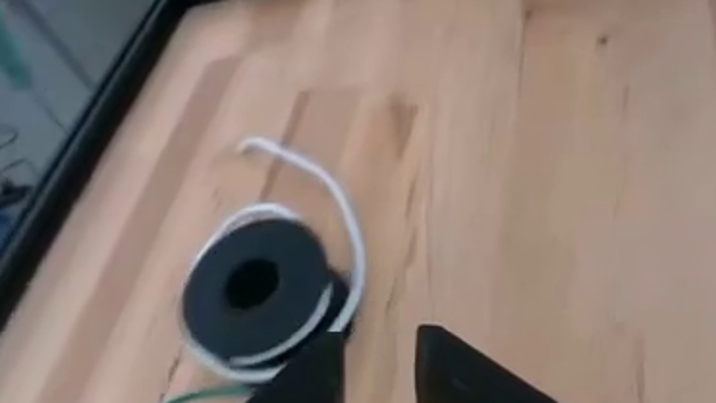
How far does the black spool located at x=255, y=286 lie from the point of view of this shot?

26.5 cm.

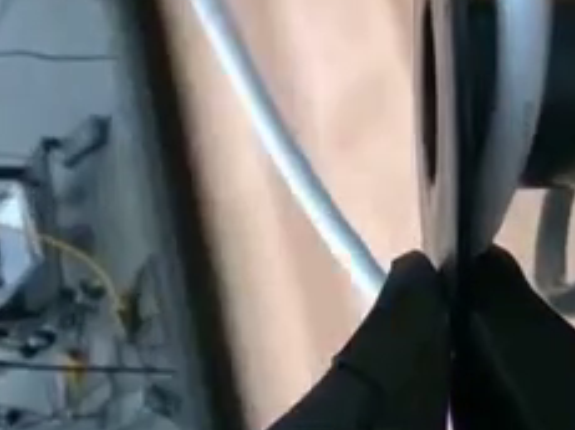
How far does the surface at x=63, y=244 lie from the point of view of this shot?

265.0 cm.

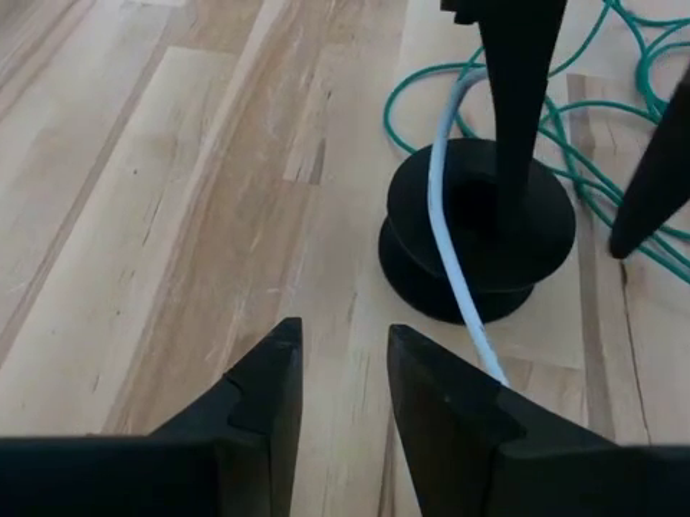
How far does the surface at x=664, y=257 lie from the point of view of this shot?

20.9 cm.

